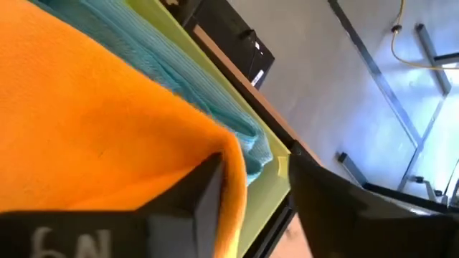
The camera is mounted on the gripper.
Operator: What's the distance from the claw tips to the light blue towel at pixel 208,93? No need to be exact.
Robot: ~0.07 m.
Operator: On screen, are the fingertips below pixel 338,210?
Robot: No.
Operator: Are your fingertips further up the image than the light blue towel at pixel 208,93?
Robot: No.
